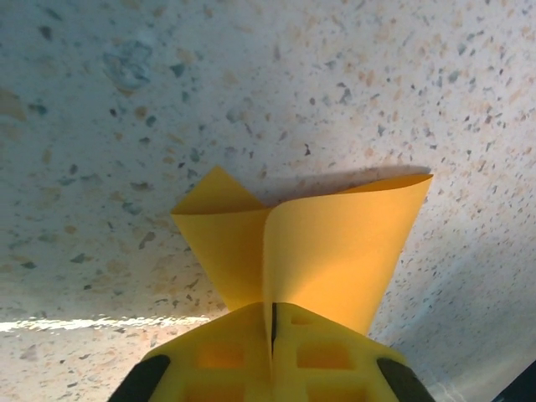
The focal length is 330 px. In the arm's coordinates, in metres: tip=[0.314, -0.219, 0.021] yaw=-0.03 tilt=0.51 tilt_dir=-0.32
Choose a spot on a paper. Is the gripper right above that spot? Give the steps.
Paper: pixel (335, 243)
Spot straight below the gripper: (260, 300)
Offset right in the picture ≈ 0.027 m
Offset up in the picture ≈ 0.012 m
Picture right, in the arm's axes = (cos(yaw), sin(yaw)) = (cos(-0.03), sin(-0.03)) = (1.000, -0.030)
Picture up, in the arm's axes = (-sin(yaw), cos(yaw)) = (0.030, 1.000)
Move = offset right * picture right + offset up * picture up = 0.027 * (1.000, -0.030) + 0.012 * (0.030, 1.000) = (0.027, 0.011) m
Goal = tip + move = (0.314, -0.219) + (0.027, 0.011) = (0.341, -0.208) m
Distance to move = sqrt(0.027^2 + 0.011^2) = 0.029 m
Lined up (within 0.02 m)? 0.029 >= 0.02, so no
